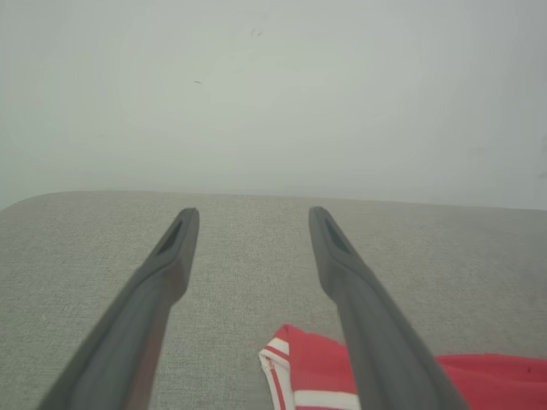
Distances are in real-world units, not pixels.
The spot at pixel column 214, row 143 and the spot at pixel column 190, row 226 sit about 53.5 cm from each other.
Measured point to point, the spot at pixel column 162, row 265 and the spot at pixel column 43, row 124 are 68.1 cm apart.
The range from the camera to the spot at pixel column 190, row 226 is 9.0 cm.
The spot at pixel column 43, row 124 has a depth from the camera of 55.1 cm.
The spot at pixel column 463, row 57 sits 54.8 cm from the camera.
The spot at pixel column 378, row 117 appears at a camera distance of 59.6 cm.
